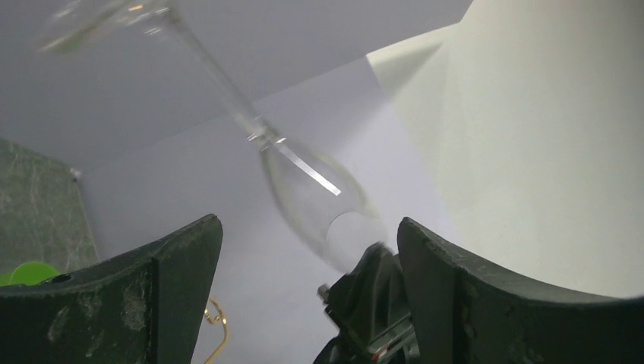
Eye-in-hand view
How far apart are the surface at 315,73 and the surface at 364,304 in real space, point to point? Use inches. Answer in a sentence.
The straight-line distance between the surface at 315,73 and the surface at 364,304 is 32.9 inches.

Measure how much further back the surface at 68,164 is relative to the surface at 364,304. Use inches. Answer in a sentence.
In this image, the surface at 68,164 is behind the surface at 364,304 by roughly 22.9 inches.

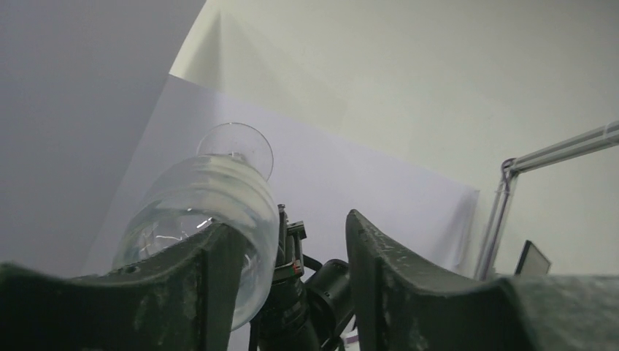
How far apart are the surface at 430,50 and the surface at 477,20 in real space, point to point? Use inches. Answer in a sentence.
The straight-line distance between the surface at 430,50 and the surface at 477,20 is 8.9 inches.

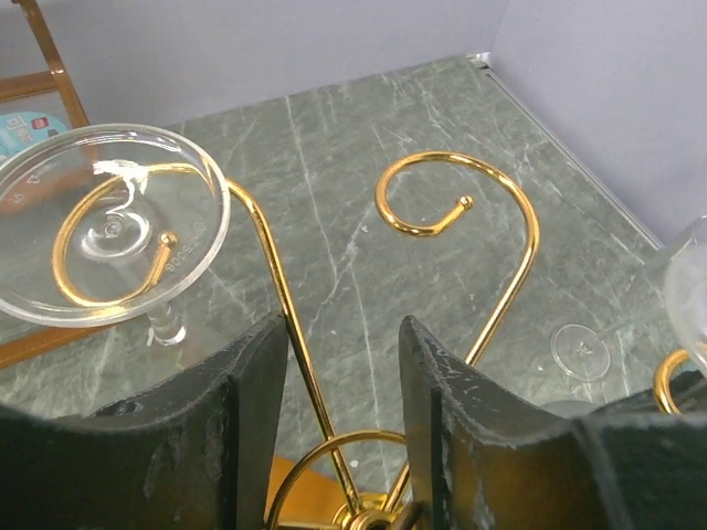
How far apart are the surface at 583,27 and the surface at 608,177 in real space, point to point? Use inches. Answer in a sentence.
The straight-line distance between the surface at 583,27 and the surface at 608,177 is 8.5 inches.

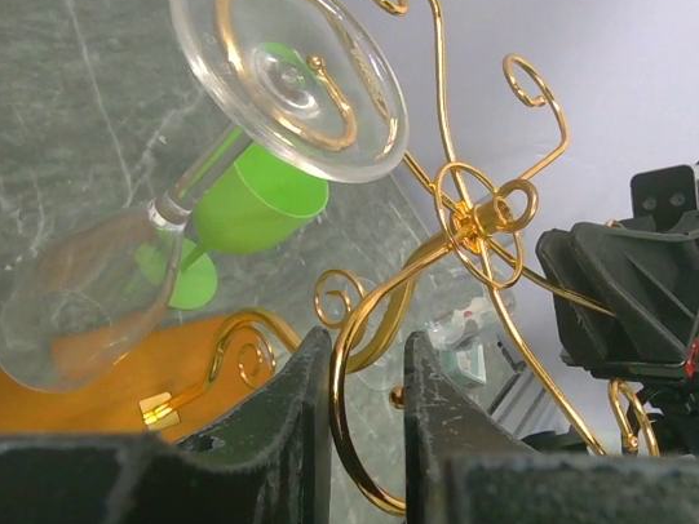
How far apart are the surface at 225,436 and the surface at 390,29 in real space, point to point? Use inches. Answer in a sentence.
The straight-line distance between the surface at 225,436 and the surface at 390,29 is 33.0 inches.

